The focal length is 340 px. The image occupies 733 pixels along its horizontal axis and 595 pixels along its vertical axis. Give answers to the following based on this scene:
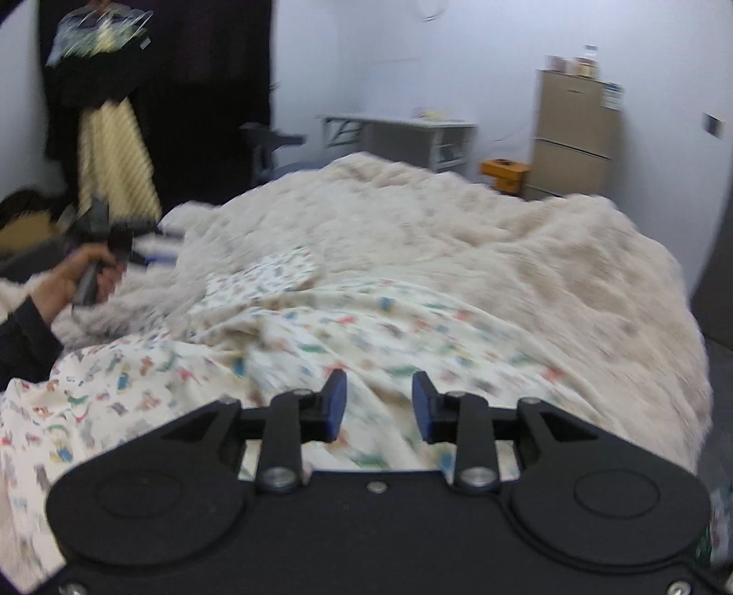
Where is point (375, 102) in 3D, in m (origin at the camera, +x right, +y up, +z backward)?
(-0.032, 1.457, -2.250)

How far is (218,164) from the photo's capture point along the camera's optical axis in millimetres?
1934

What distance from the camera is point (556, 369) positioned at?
26.2 centimetres

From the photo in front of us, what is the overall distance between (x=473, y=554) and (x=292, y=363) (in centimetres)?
20.6

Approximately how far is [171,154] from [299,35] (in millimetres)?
1349

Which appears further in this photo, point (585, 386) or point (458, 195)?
point (458, 195)

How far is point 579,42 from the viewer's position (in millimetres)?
1211

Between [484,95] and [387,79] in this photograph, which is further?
[387,79]

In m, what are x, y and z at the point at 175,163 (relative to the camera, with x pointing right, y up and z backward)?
(-1.252, 0.827, -1.699)

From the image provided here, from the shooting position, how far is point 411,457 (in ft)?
0.645

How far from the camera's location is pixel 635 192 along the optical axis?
4.555ft

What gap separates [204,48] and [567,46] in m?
2.143

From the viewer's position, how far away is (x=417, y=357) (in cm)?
27.5

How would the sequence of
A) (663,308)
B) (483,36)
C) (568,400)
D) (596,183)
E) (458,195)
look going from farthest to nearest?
1. (483,36)
2. (596,183)
3. (458,195)
4. (663,308)
5. (568,400)

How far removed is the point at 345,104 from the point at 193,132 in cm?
125.8

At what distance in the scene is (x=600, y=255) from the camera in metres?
0.489

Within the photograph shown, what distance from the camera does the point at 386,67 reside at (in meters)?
2.059

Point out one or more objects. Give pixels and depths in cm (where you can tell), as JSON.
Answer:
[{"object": "dark sleeve", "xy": [23, 339]}, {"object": "orange box", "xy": [504, 172], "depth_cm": 154.6}, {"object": "shaggy cream blanket", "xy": [481, 256], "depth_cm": 50.7}, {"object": "boxy beige fridge", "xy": [573, 137], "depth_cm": 118.8}, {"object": "garment", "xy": [321, 339], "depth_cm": 27.9}]
